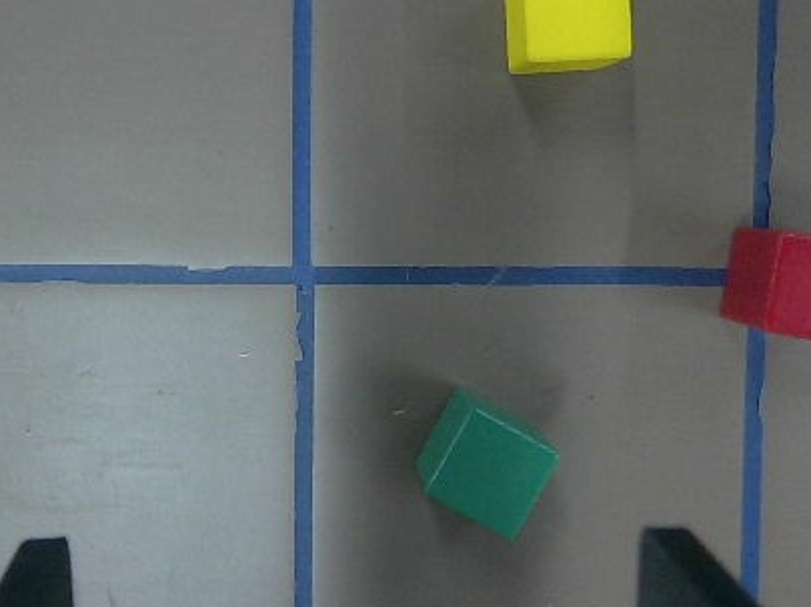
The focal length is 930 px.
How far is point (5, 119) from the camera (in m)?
0.504
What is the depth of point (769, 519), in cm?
49.3
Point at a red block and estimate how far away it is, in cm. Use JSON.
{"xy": [797, 285], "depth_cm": 44.0}
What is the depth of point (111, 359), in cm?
50.6
